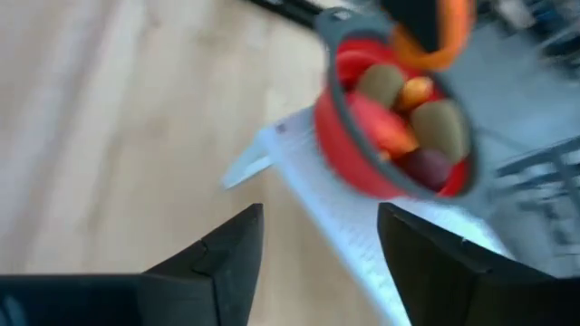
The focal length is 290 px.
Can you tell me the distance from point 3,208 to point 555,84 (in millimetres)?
6475

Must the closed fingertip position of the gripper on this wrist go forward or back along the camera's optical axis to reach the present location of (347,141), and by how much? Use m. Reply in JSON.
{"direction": "forward", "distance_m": 0.127}

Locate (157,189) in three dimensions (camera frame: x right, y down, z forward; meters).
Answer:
(-0.156, 0.030, 0.338)

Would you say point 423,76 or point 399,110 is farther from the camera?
point 423,76

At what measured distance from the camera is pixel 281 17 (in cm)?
59.8

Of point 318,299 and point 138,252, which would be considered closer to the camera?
point 138,252

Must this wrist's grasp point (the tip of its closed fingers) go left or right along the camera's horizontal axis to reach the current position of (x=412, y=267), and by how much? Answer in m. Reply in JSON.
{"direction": "right", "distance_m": 0.023}

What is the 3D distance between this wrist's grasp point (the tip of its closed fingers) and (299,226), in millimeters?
313

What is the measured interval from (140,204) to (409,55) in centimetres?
30.2

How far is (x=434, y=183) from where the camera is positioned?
0.249m

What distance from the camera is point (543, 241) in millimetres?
2567

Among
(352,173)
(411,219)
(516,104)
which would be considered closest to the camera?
(411,219)

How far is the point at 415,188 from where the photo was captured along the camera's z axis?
0.731 feet

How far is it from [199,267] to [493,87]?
14.839 ft

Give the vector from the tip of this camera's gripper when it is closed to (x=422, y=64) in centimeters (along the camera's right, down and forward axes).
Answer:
(6.4, -7.5, 5.5)

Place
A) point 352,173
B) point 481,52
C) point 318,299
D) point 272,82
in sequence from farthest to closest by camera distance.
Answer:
point 481,52, point 272,82, point 318,299, point 352,173

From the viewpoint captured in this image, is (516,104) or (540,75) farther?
(540,75)

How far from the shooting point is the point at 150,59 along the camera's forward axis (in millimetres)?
404

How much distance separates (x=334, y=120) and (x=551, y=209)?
320.8 cm

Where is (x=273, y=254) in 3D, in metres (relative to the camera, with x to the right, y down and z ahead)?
(-0.023, 0.117, 0.377)

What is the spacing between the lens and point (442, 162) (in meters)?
0.255

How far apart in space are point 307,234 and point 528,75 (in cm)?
576.7

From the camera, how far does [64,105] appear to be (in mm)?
325

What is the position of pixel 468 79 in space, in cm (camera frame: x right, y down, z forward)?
(203.7, -97.9, 333.8)

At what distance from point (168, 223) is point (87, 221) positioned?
77 mm

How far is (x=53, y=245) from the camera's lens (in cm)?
27.0

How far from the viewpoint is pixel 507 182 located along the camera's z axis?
272.7cm
